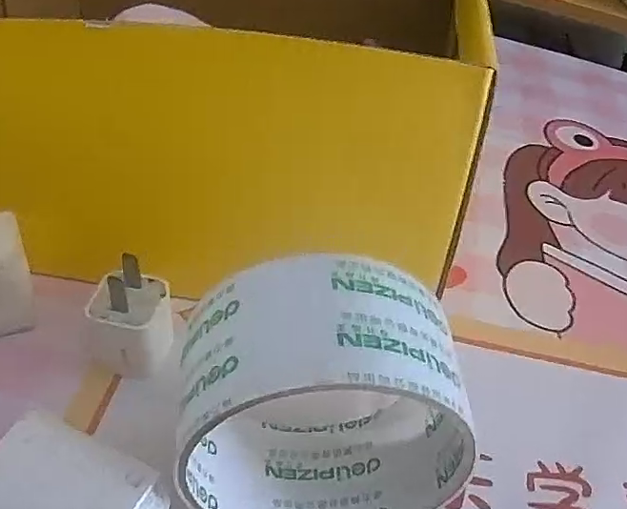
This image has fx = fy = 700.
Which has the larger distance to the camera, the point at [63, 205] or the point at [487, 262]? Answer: point at [487, 262]
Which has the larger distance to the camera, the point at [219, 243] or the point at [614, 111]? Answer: point at [614, 111]
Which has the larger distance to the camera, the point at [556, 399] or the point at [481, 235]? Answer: point at [481, 235]
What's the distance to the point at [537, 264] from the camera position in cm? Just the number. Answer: 32.4
